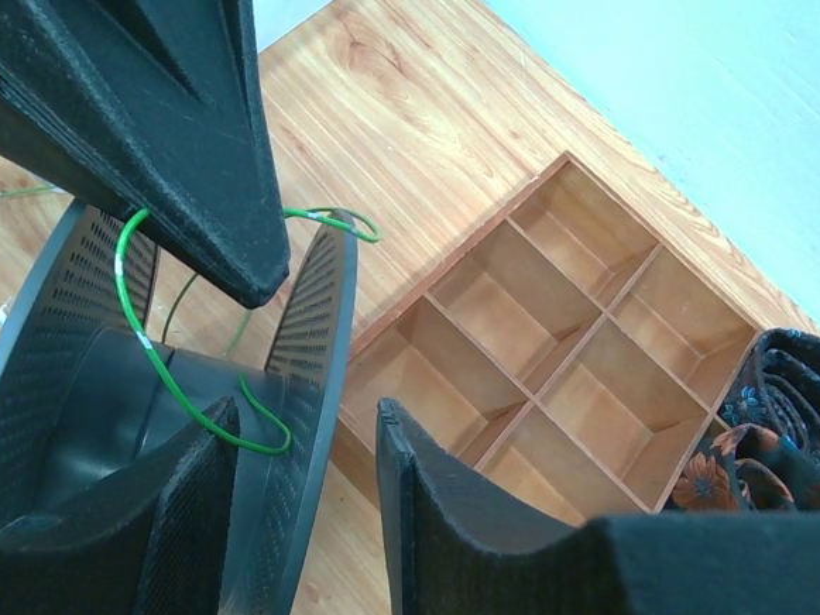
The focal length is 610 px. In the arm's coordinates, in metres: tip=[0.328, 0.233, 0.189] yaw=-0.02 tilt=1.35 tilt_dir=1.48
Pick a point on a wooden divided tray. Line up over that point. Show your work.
Wooden divided tray: at (594, 416)
Going straight down, the gripper lands at: (308, 414)
Error right in the image ~ 0.230 m
Error up in the image ~ 0.080 m
Image right, in the arm's axes = (cos(yaw), sin(yaw)) = (cos(-0.02), sin(-0.02)) = (1.000, -0.020)
Image up, in the arm's axes = (-sin(yaw), cos(yaw)) = (0.020, 1.000)
Move = error right * image right + error up * image up = 0.230 * (1.000, -0.020) + 0.080 * (0.020, 1.000) = (0.232, 0.075) m
Target = tip + move = (0.328, 0.233) + (0.232, 0.075) = (0.560, 0.308) m
Length of the move = sqrt(0.232**2 + 0.075**2) = 0.244 m
Lined up before moving (within 0.02 m)? 0.244 >= 0.02, so no
